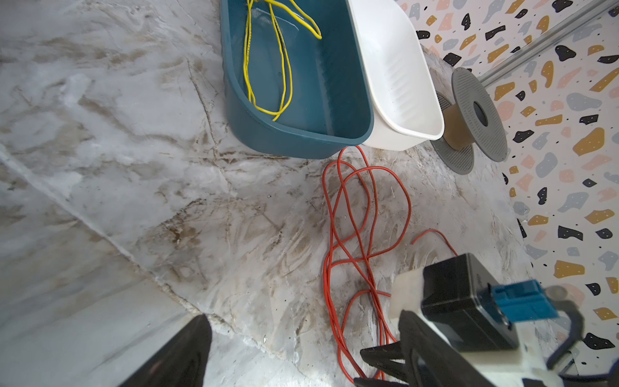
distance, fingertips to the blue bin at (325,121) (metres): 0.258
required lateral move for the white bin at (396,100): right
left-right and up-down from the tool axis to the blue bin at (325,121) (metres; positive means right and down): [0.031, -0.049]
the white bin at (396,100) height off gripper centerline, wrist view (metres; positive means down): -0.069
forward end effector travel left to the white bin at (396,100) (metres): 0.376
